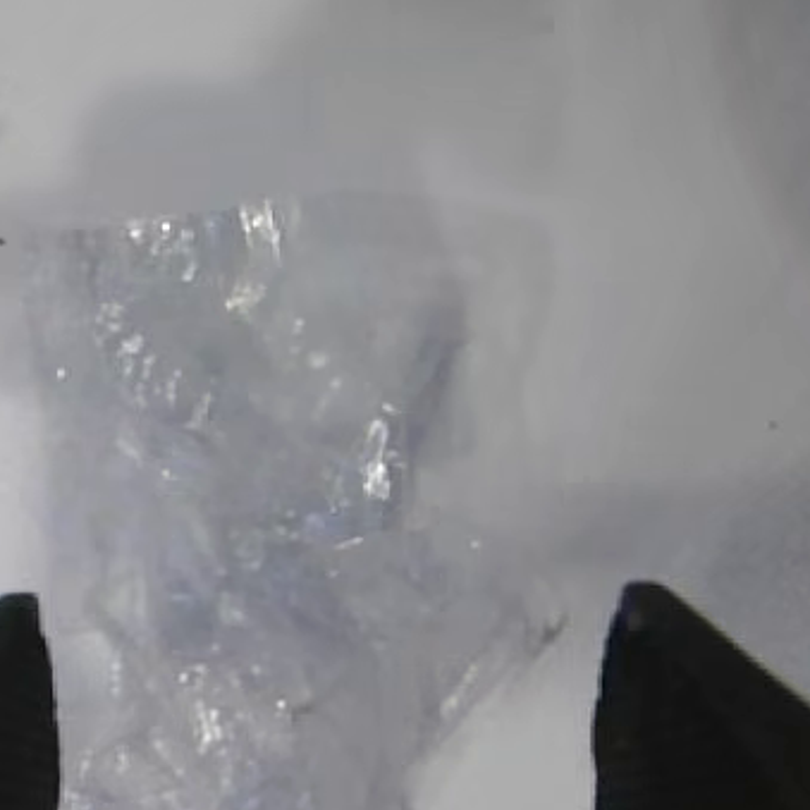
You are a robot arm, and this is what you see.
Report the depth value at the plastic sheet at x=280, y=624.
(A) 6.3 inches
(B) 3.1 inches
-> A
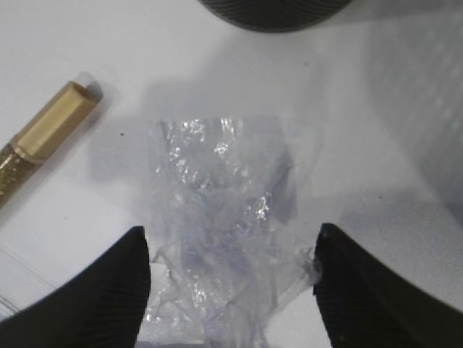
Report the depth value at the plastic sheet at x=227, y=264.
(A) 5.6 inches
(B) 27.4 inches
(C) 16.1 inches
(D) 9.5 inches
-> A
